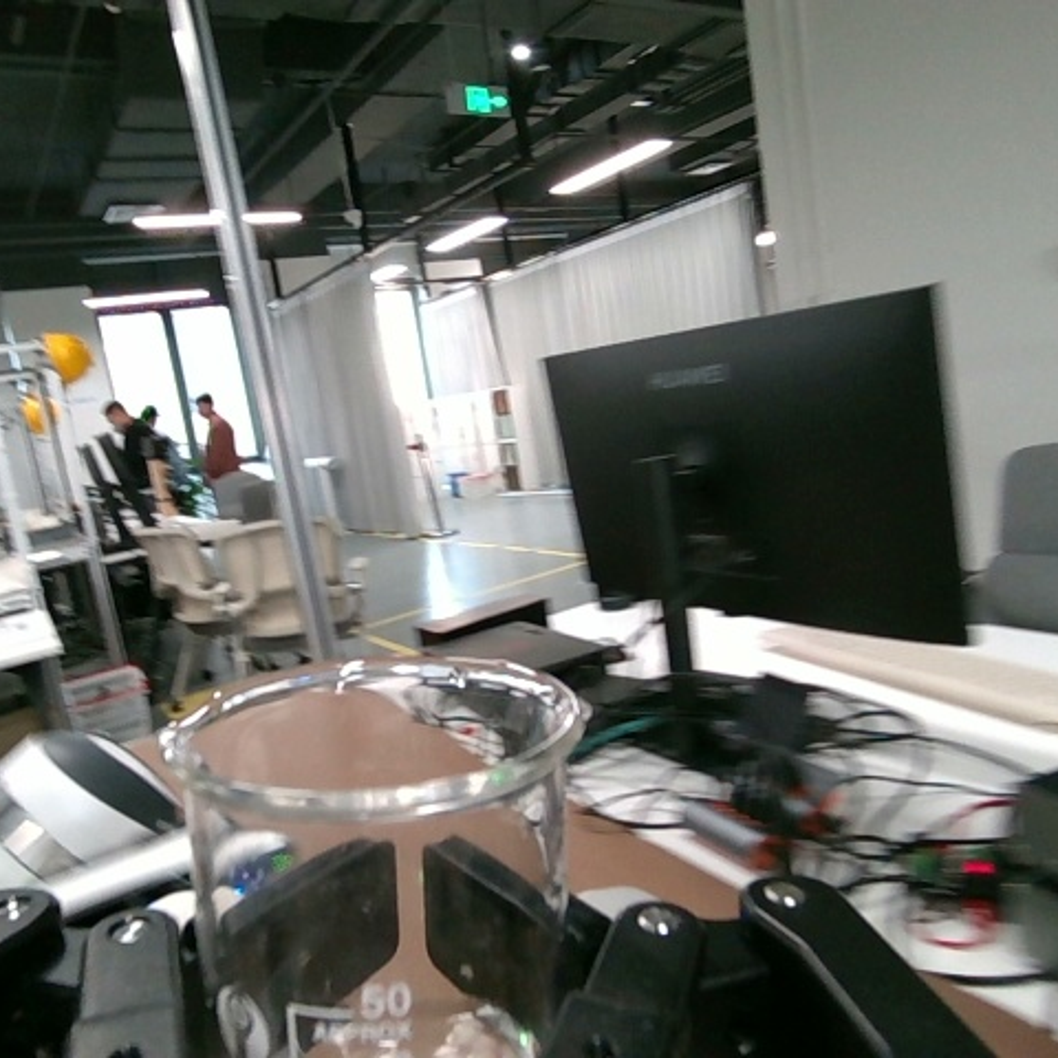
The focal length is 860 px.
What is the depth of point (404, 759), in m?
0.13
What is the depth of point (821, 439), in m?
0.80
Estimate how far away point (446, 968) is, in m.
0.09
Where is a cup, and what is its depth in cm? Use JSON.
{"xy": [391, 924], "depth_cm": 9.2}
